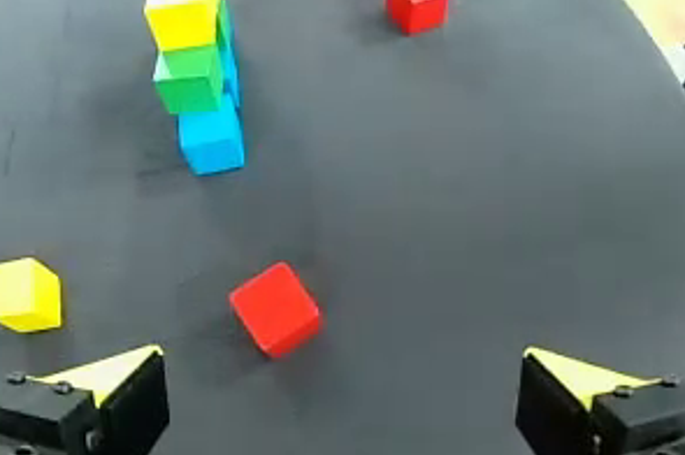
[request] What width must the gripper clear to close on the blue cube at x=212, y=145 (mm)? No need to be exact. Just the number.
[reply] 33
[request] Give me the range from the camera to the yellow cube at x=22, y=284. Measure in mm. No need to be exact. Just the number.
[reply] 205
